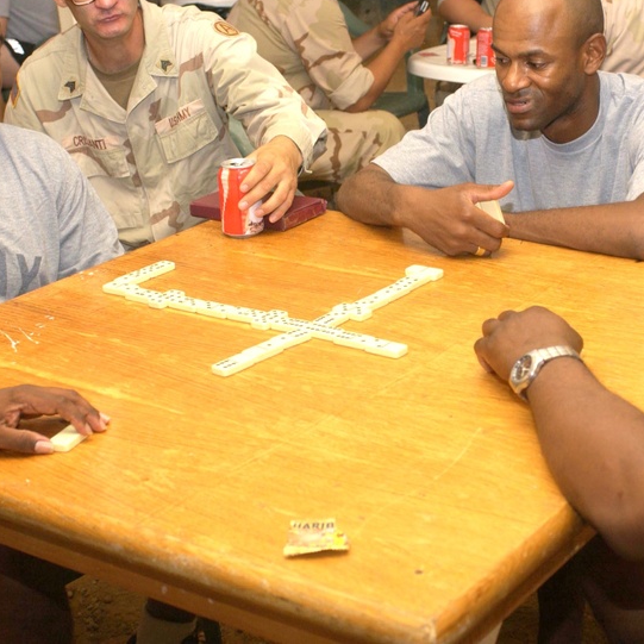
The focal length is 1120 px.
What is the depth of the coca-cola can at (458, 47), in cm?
491.8
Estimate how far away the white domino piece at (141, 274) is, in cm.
230.5
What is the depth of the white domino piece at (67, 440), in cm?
161.0
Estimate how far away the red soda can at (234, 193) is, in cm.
251.4
